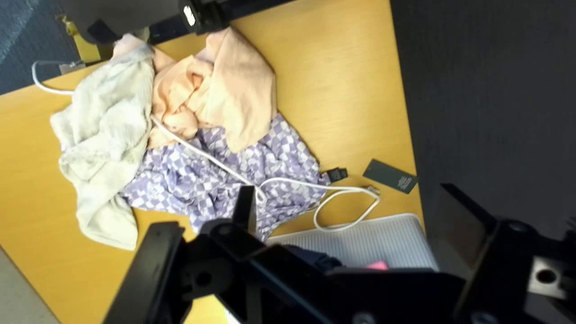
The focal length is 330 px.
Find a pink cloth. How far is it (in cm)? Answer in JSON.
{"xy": [214, 88], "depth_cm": 49.7}
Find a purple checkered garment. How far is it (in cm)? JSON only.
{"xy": [181, 186], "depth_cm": 55.2}
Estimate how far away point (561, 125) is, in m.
1.29
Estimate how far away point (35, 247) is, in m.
0.73
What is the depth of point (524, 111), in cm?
128.0
